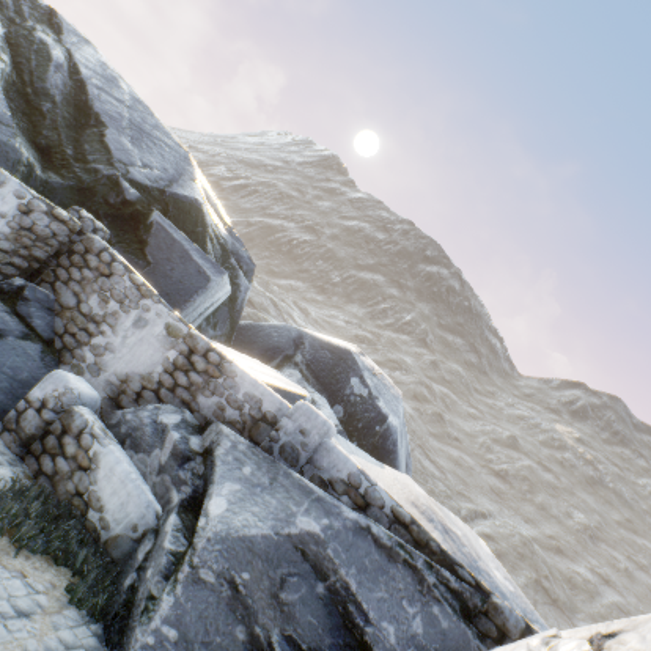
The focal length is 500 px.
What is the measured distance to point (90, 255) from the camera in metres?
10.5

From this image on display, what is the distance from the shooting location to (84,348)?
32.3 feet

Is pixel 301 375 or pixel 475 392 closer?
pixel 301 375

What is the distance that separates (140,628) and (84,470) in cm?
280

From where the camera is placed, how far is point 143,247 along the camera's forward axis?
13.2 metres

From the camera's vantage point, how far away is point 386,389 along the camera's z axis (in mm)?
19243

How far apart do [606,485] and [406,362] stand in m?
33.6

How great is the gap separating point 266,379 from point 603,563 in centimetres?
4765

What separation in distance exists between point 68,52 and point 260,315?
22.5 meters

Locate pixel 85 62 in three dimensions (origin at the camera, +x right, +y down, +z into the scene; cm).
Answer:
(-708, -796, 1531)

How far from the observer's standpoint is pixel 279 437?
842 centimetres

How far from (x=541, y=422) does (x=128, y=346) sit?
77.4 m

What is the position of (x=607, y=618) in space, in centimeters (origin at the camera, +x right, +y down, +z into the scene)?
(1991, 2030, 3556)

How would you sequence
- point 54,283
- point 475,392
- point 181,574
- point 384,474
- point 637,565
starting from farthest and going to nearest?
point 475,392
point 637,565
point 384,474
point 54,283
point 181,574

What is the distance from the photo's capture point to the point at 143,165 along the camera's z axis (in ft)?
47.5

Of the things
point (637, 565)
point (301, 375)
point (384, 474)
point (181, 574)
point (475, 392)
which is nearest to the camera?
point (181, 574)

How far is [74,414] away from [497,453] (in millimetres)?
55250

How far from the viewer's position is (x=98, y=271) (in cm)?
1032

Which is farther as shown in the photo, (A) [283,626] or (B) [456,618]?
(B) [456,618]

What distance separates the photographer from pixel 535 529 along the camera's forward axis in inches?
1755

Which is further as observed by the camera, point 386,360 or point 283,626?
point 386,360

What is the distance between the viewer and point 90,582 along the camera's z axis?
687 cm

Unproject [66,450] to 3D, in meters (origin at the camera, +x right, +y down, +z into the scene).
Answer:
(-3.75, 1.78, 8.38)
